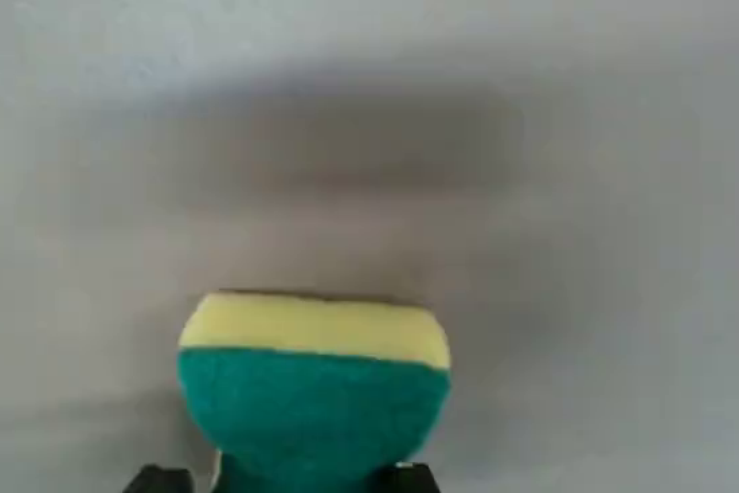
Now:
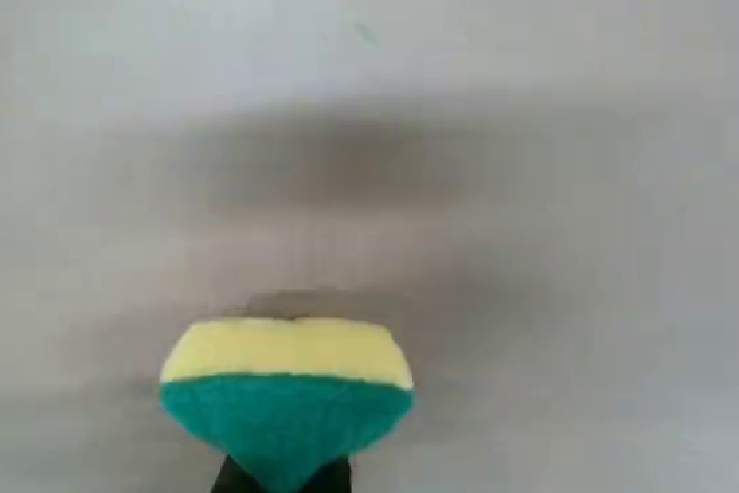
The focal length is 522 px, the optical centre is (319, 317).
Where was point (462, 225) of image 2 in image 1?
[423, 136]
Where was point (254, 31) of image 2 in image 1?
out of view
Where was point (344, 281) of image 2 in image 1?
[275, 223]
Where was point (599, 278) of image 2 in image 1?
[611, 203]
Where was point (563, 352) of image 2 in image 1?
[567, 305]
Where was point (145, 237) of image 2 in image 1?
[13, 176]
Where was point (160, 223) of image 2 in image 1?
[29, 157]
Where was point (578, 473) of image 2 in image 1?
[592, 458]
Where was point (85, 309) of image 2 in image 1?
out of view
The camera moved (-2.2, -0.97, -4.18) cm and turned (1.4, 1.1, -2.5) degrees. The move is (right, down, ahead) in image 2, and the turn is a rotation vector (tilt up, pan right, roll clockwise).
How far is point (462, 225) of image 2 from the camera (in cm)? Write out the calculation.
In image 1: (423, 136)
Lens distortion: small
Corrected for the turn = (423, 136) rotated by (-1.4, -1.1, 2.5) degrees = (419, 155)
Parallax in y = 155 - 225 = -70 px
Pixels from centre = 155 - 317 = -162 px
Depth = (focal length * move down - pixels from centre * move ahead) / parallax = (522 * (-0.97) - (-162) * (-4.18)) / (-70) = (-506.34 - 677.16) / (-70) = -1183.5 / (-70) = 16.9 cm
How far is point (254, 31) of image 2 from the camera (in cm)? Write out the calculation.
In image 1: out of view, so can't triangulate
Estimated depth ≈ 14.7 cm
